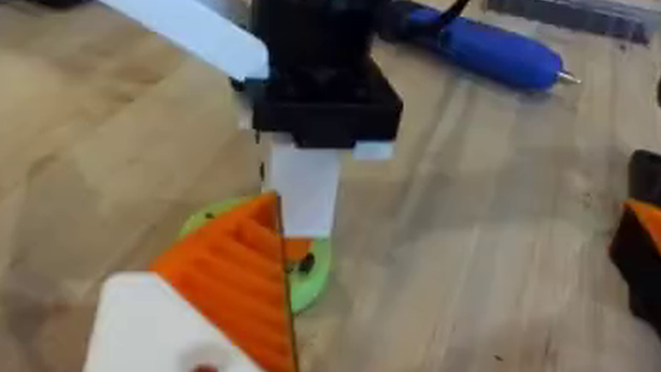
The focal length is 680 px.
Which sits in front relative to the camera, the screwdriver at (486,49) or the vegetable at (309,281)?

The vegetable.

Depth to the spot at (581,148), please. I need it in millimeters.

572 mm.

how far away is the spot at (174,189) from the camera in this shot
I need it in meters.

0.447 m.

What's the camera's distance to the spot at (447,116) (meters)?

0.581 m.

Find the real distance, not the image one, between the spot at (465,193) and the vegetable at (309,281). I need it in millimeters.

171 mm.

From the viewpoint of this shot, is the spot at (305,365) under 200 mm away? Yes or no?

No.

